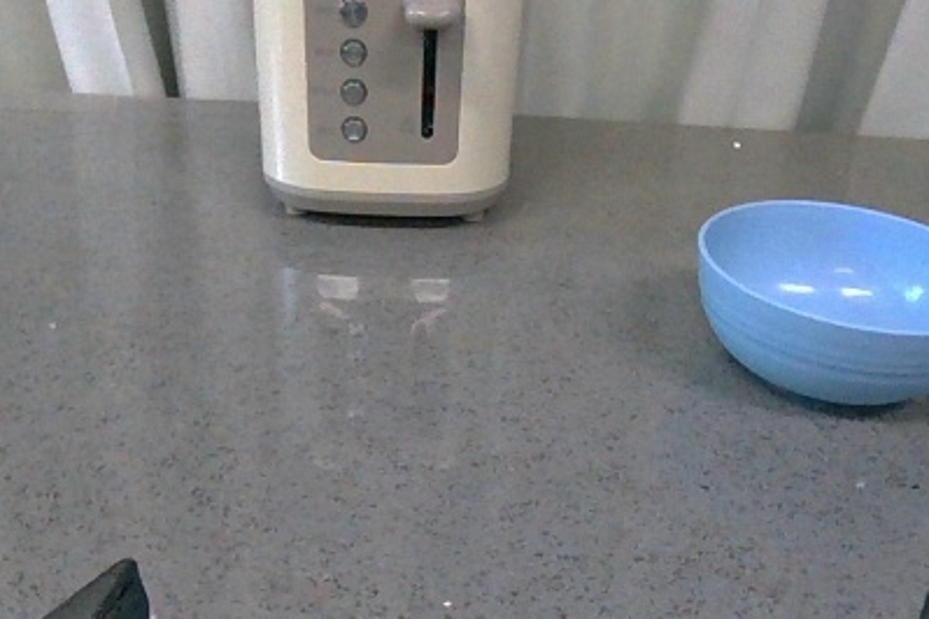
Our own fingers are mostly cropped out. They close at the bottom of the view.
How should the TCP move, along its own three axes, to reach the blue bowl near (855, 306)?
19.4 centimeters to the right, 11.6 centimeters down and 33.5 centimeters forward
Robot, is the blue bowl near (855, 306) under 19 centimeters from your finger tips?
no
